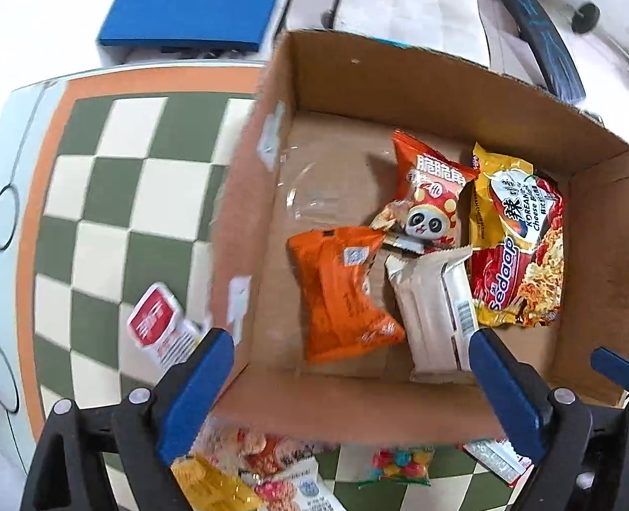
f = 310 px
* **the point at (x=183, y=351) depth estimate:** 26 cm.
* **estimated depth of the point at (x=326, y=342):** 24 cm.
* **the point at (x=371, y=181) camera range:** 27 cm.
* **range the point at (x=183, y=351) to the point at (x=371, y=181):** 23 cm.
* **nearer to lens (the point at (x=351, y=23) / the point at (x=281, y=328)):** The point at (x=281, y=328).
* **the point at (x=330, y=162) depth (from camera):** 27 cm.
